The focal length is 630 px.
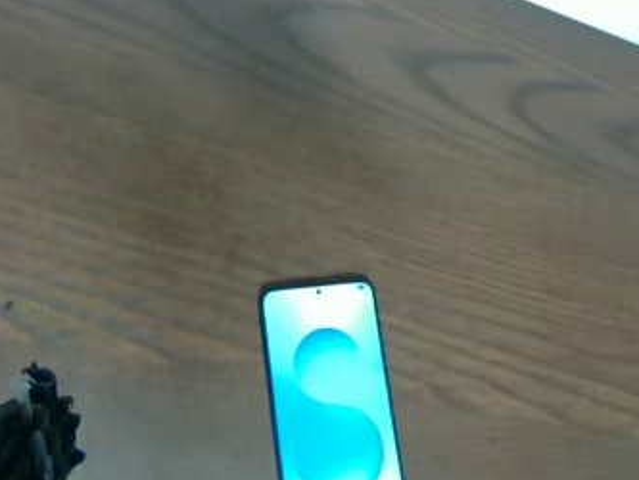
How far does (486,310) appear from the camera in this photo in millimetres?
436

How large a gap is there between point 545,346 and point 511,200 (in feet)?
0.365

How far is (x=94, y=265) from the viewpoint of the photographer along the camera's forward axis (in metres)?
0.368

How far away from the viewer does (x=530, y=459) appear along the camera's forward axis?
1.367 ft

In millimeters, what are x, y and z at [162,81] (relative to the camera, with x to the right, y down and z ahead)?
(-101, -103, 408)

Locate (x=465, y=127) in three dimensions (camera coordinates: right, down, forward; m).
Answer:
(0.113, -0.087, 0.471)

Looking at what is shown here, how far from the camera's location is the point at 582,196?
490 millimetres

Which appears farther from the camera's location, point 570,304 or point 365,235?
point 570,304

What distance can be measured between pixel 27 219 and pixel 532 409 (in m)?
0.343

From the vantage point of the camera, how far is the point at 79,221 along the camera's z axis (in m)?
0.371

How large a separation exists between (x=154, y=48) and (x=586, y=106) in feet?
1.159

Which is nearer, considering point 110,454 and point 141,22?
point 110,454

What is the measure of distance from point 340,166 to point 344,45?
97 mm

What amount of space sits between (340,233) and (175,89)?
0.468 ft

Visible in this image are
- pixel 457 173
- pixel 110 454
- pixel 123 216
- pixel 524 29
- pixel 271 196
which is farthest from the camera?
pixel 524 29

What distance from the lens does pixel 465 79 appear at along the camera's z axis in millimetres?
483

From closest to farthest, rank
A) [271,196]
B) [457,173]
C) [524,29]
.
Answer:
[271,196] → [457,173] → [524,29]

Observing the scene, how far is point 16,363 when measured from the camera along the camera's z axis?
34.4 cm

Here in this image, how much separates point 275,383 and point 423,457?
0.353 feet

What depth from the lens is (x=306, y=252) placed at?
1.337 feet

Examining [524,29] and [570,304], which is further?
[524,29]

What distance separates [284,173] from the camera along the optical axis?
1.367 feet

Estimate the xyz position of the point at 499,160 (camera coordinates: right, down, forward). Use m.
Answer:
(0.140, -0.062, 0.473)
